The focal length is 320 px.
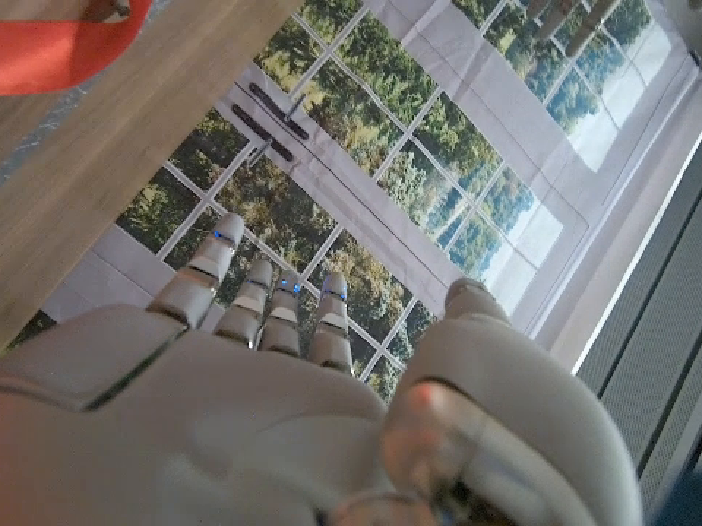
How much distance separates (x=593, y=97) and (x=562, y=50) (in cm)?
12.2

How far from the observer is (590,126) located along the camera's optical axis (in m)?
0.784

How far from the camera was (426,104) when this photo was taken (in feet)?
2.148

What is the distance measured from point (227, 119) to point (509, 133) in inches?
22.32

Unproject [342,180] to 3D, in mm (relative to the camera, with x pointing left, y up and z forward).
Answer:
(17, 136, 591)

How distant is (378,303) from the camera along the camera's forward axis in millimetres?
614

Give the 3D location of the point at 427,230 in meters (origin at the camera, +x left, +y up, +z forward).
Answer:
(-0.148, 0.058, 0.650)

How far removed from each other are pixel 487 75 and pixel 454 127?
0.439ft

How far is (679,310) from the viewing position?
4.259 feet

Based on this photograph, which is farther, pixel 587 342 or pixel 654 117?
pixel 654 117

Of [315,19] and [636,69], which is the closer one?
[315,19]

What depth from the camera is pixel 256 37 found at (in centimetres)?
50.2

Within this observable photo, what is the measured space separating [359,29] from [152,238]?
0.502 metres

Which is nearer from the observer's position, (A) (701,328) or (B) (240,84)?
(B) (240,84)

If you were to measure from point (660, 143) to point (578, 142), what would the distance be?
256 mm

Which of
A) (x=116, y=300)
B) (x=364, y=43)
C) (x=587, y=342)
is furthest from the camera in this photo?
(x=587, y=342)

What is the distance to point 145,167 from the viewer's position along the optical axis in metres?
0.450

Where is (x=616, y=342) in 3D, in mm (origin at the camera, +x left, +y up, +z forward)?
(-993, -280, 1280)

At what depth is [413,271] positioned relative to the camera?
638mm

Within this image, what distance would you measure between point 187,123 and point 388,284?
41.5 centimetres

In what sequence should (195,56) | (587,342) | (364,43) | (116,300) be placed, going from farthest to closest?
(587,342) > (364,43) > (116,300) > (195,56)

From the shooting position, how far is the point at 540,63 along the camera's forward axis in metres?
0.742

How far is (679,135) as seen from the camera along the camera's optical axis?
34.25 inches
